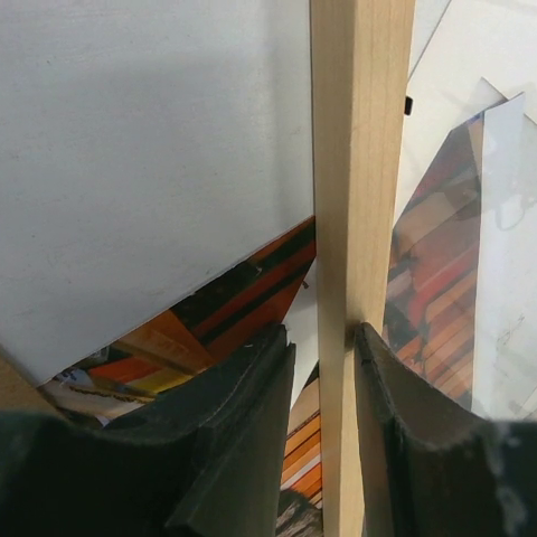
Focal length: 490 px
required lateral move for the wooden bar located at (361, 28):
right
